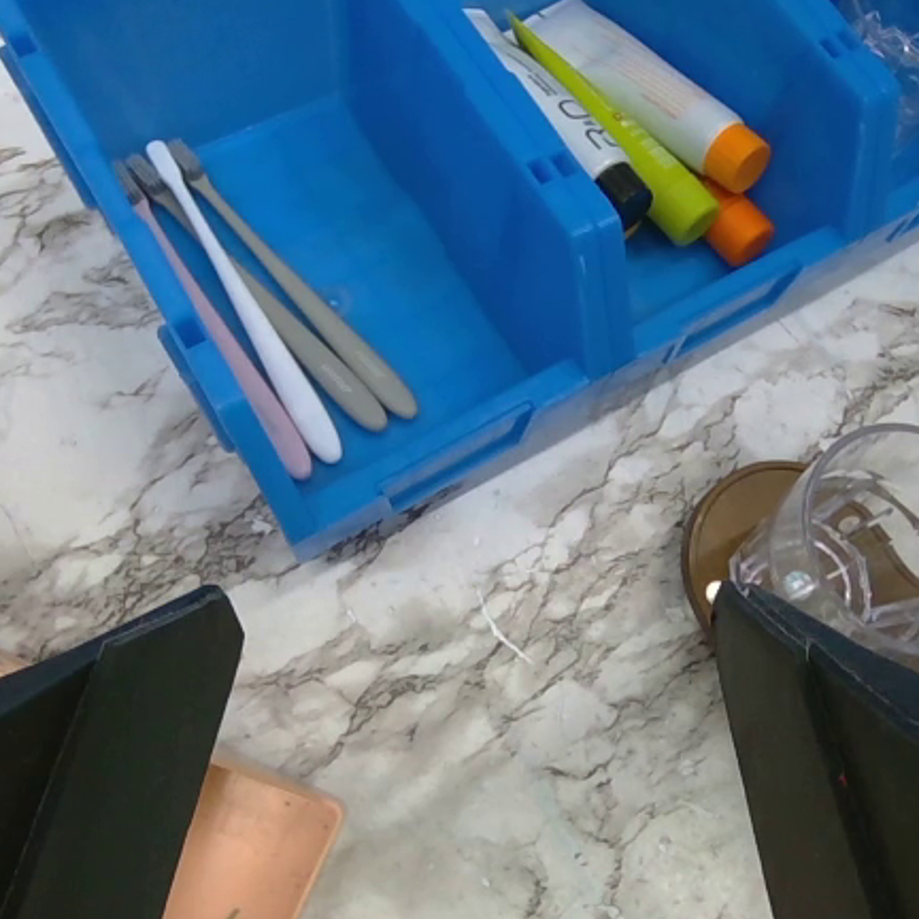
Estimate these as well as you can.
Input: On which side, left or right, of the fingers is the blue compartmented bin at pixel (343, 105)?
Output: I'd say left.
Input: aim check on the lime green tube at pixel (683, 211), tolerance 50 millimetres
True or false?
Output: false
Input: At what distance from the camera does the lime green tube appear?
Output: 406 millimetres or so.
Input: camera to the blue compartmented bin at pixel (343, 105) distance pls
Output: 437 millimetres from the camera.
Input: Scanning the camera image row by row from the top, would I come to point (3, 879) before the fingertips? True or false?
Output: False.
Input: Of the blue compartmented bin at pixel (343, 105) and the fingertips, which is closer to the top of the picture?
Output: The blue compartmented bin at pixel (343, 105) is nearer the top of the picture than the fingertips.
